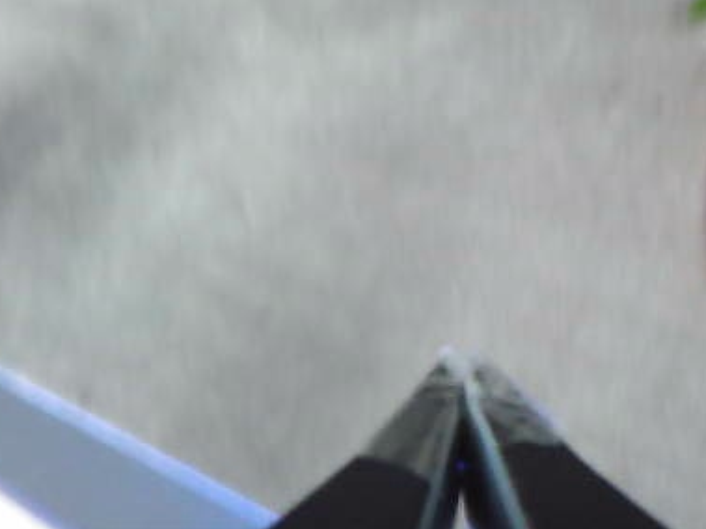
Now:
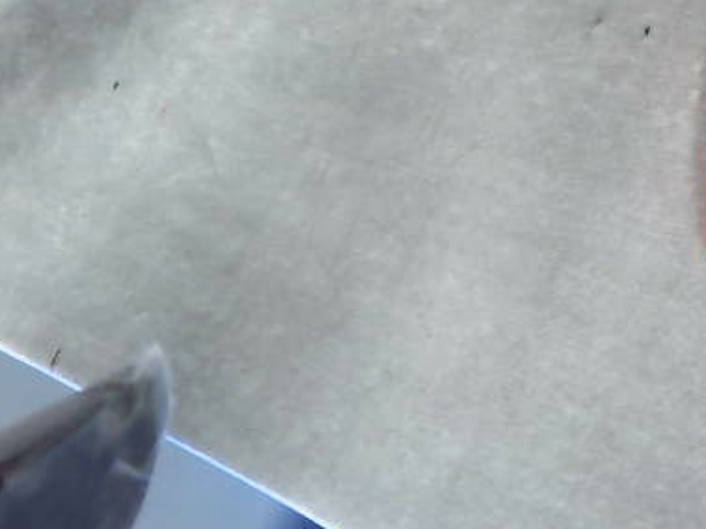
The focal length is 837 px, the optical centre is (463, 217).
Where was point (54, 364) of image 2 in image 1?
[85, 403]
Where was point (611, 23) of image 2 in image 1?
[626, 100]
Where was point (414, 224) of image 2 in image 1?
[439, 277]
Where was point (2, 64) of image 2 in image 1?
[45, 126]
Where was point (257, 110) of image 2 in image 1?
[291, 171]
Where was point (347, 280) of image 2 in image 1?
[373, 328]
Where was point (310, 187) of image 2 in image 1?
[339, 241]
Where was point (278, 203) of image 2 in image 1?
[308, 257]
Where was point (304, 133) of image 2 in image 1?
[335, 192]
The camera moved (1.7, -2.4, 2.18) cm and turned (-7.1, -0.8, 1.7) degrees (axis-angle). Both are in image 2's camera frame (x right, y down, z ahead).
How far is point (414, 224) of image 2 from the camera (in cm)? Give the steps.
Same point in image 1: (439, 277)
Lens distortion: small
Without the rotation = (439, 277) rotated by (7.1, 0.8, -1.7) degrees = (451, 174)
Parallax in y = 174 − 224 = -50 px
Pixels from centre = 174 − 217 = -43 px
Depth = (focal length × move down − pixels from centre × move ahead) ÷ parallax = (837 × (-2.4) − (-43) × 2.18) ÷ (-50) = (-2008.8 − (-93.74)) ÷ (-50) = -1915.06 ÷ (-50) = 38.3 cm
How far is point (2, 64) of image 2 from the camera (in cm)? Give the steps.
Same point in image 1: (45, 126)
Lens distortion: small
Without the rotation = (45, 126) rotated by (7.1, 0.8, -1.7) degrees = (47, 33)
Parallax in x = 47 − 2 = 45 px
Pixels from centre = 47 − 463 = -416 px
Depth = (focal length × move right − pixels from centre × move ahead) ÷ parallax = (837 × 1.7 − (-416) × 2.18) ÷ 45 = (1422.9 − (-906.88)) ÷ 45 = 2329.78 ÷ 45 = 51.8 cm
